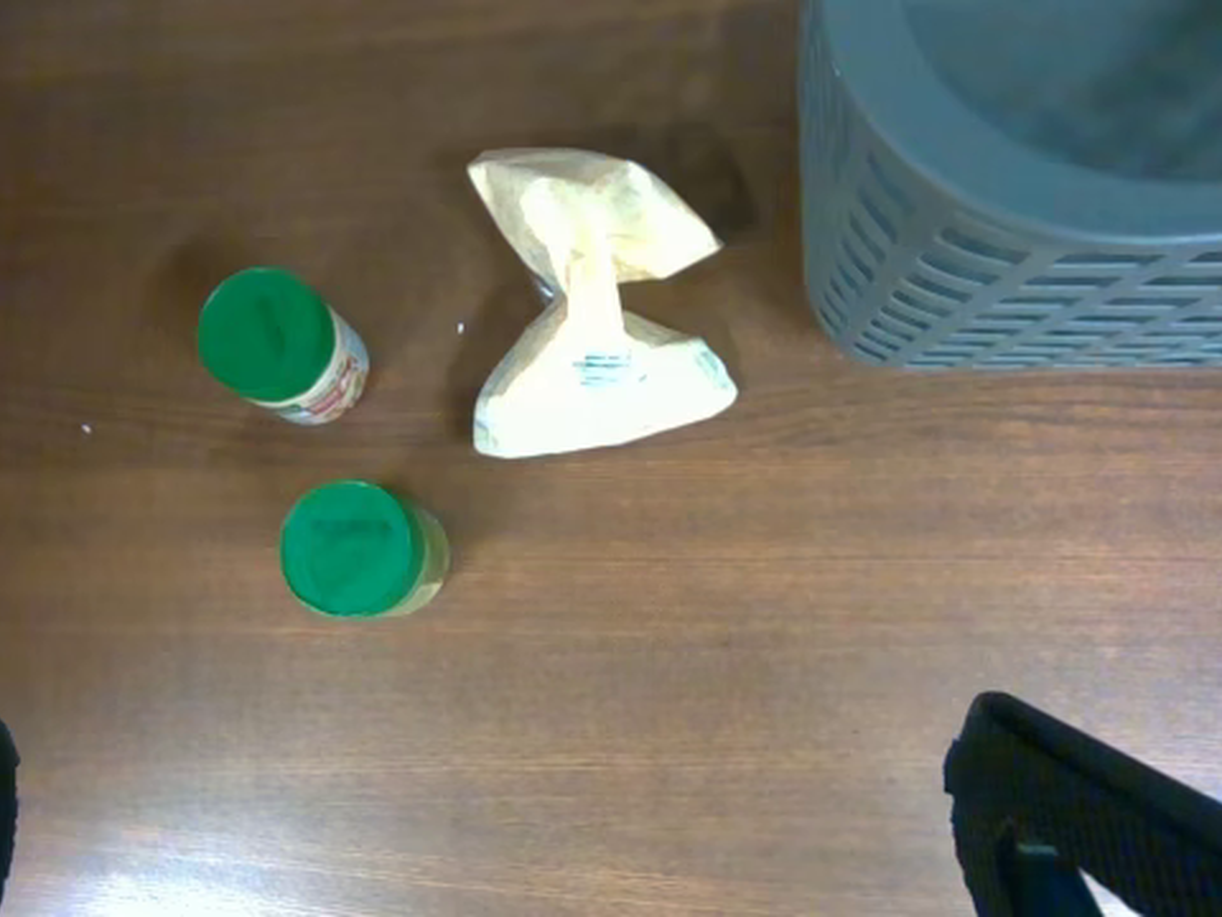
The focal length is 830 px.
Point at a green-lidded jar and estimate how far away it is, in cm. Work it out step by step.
Pixel: (362, 538)
Endpoints: (365, 482), (365, 617)
Apparent span = 617 − 482 = 135 px
Real span ≈ 6.3 cm
Distance = focal length × real span ÷ apparent span = 830 × 6.3 ÷ 135 = 38.7 cm
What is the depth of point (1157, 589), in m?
0.41
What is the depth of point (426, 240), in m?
0.50
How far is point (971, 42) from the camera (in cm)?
45.4
